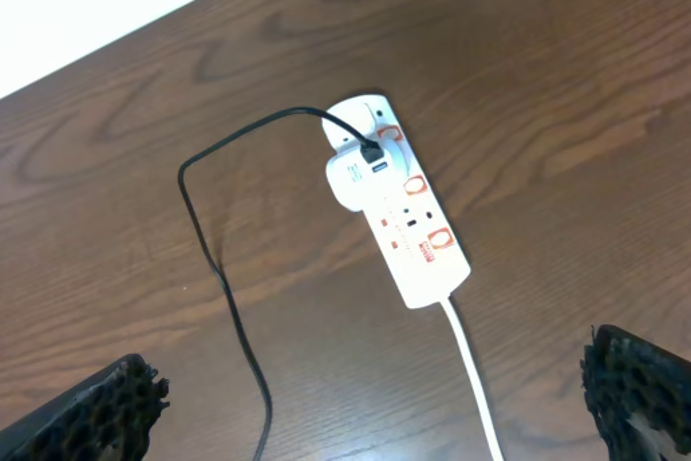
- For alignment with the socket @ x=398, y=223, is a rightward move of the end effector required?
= Yes.
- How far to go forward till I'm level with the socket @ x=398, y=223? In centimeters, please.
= 28.5
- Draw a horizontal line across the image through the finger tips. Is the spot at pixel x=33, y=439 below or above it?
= Below.
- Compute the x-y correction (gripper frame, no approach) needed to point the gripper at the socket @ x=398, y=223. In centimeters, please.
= 3.7 to the right; 9.7 down
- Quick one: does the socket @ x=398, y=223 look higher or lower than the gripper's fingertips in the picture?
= Higher.
